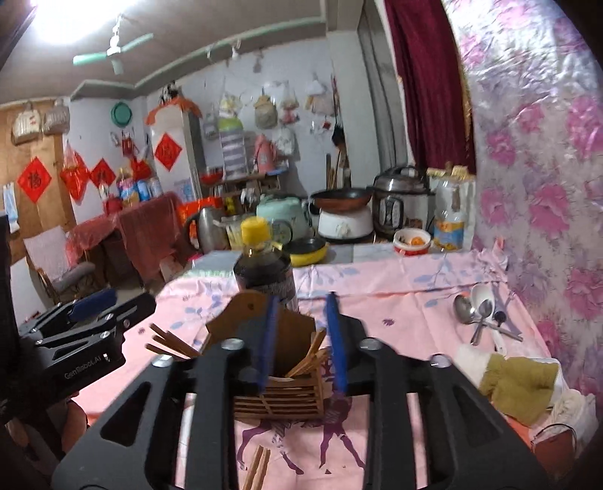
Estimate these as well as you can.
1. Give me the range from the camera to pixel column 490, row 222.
0.48m
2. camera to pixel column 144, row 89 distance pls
1.95m
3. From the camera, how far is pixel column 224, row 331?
0.27m
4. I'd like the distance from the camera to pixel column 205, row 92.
2.14m
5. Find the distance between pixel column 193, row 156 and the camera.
2.21m
